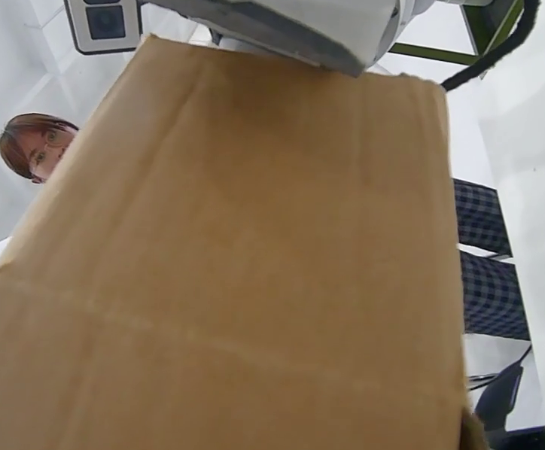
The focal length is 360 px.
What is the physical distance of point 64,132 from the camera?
2.447ft

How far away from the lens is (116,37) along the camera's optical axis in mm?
156

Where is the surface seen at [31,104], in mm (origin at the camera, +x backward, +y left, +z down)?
(-3680, 2784, -1349)

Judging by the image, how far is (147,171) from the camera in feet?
0.22

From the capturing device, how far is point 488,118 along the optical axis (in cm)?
46.2

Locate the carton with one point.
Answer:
[228,305]

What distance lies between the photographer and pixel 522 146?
388mm

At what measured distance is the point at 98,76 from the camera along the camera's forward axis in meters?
4.33

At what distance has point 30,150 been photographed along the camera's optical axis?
2.375ft

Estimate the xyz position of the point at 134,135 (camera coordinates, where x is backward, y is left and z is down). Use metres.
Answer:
(-0.071, 0.029, -0.018)

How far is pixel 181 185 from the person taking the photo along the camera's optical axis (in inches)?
2.61

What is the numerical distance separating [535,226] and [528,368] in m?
0.45
